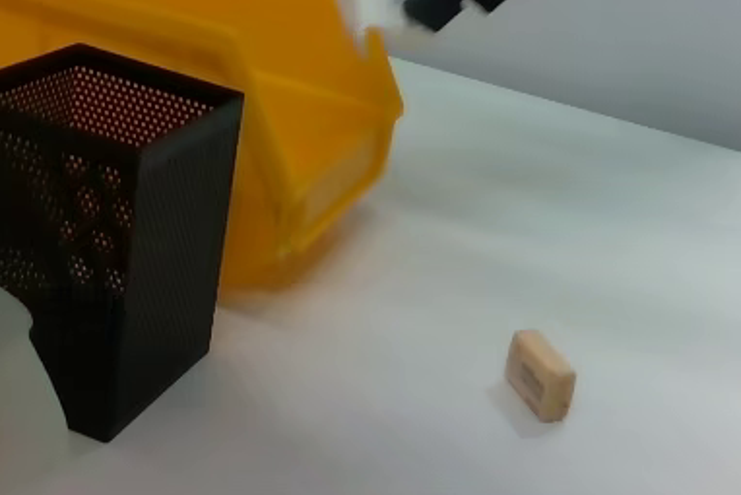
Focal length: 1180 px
* **the eraser grasp width (centimetres):** 3
* **camera-to-eraser distance (centimetres):** 46
